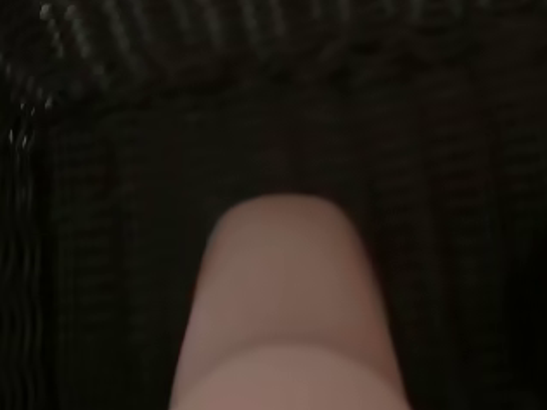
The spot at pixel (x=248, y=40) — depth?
34.3 cm

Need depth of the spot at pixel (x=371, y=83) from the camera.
35.0 cm

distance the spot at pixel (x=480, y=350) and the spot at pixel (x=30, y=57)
16.8 cm

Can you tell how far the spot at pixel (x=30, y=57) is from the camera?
33.1 cm

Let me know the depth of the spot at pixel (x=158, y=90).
35.3 cm

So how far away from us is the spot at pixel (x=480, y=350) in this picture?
33.1 cm

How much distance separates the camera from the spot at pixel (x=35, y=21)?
31.8 cm

